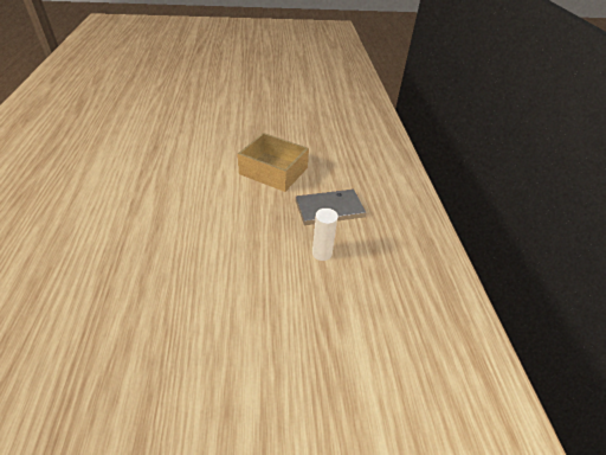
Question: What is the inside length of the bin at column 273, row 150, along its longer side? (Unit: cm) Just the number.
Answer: 10.6

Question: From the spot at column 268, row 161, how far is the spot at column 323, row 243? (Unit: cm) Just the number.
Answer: 30.6

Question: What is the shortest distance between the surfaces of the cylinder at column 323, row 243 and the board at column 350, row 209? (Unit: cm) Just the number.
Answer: 5.6

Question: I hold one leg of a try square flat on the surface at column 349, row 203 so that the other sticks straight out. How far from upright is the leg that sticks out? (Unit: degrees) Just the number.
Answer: 0

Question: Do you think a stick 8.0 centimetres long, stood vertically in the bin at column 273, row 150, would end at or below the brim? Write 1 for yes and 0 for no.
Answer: 0

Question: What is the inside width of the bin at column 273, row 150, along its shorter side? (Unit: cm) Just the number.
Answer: 9.0

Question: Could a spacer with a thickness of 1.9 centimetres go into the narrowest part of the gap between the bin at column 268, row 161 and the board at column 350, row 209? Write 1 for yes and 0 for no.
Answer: 1

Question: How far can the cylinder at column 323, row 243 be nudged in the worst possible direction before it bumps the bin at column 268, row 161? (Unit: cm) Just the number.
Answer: 16.3

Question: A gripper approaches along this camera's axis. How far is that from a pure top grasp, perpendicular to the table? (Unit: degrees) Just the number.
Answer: 46

